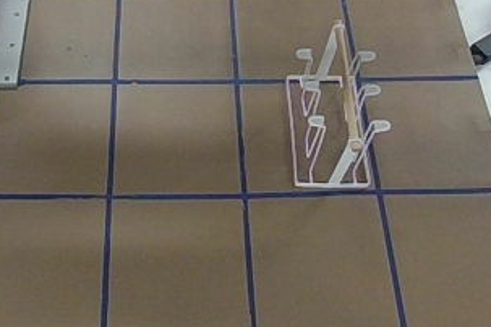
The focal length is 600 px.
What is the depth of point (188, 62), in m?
1.20
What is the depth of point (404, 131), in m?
1.12
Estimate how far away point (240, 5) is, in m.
1.27
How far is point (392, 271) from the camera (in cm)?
99.2
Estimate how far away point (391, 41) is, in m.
1.22
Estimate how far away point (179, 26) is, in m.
1.25
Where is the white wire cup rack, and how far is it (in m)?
(331, 138), 1.115 m
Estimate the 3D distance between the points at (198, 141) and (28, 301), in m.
0.41
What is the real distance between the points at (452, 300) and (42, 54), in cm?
86.9
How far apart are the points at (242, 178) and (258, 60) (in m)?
0.26
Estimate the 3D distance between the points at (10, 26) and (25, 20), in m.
0.04
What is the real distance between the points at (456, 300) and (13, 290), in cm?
71.9
